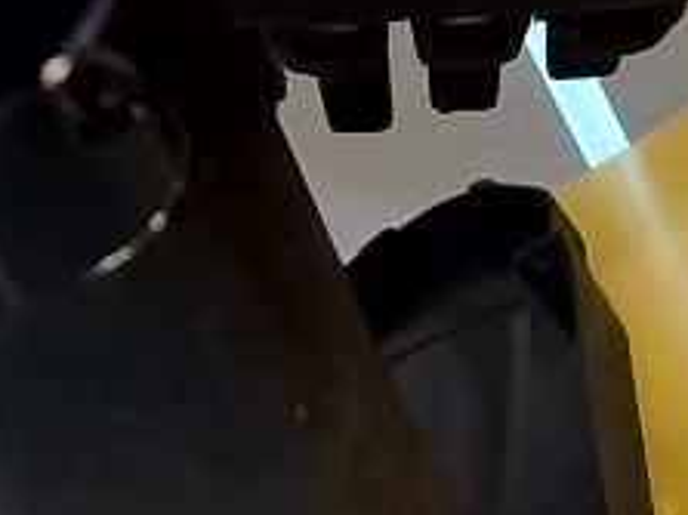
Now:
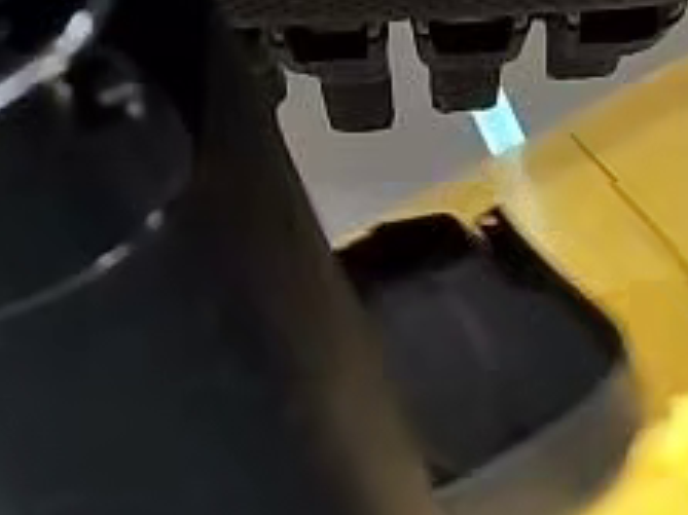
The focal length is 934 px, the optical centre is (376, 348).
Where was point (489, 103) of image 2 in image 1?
on the gripper
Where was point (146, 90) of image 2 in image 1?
on the gripper
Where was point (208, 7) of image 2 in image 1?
on the gripper
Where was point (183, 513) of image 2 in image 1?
on the gripper
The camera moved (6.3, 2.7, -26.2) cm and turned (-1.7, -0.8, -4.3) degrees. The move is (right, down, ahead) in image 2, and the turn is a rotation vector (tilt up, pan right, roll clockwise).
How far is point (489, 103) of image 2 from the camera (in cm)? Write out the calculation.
Match in image 1: it moves with the camera, so can't triangulate
Depth ≈ 14.9 cm
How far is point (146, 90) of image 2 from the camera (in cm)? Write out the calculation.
Match in image 1: it moves with the camera, so can't triangulate
Depth ≈ 6.5 cm
